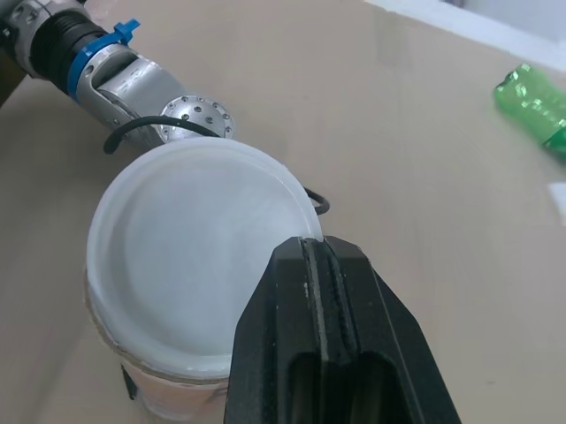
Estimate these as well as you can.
From the camera's point of view, is point column 192, row 285 or point column 51, row 392 farther away?
=> point column 51, row 392
From the camera's point of view, is point column 156, row 210 more than 20 cm away? Write 1 for yes and 0 for no.
=> 0
the depth at point column 215, row 162? Give it in centimeters.
=> around 10.5 cm
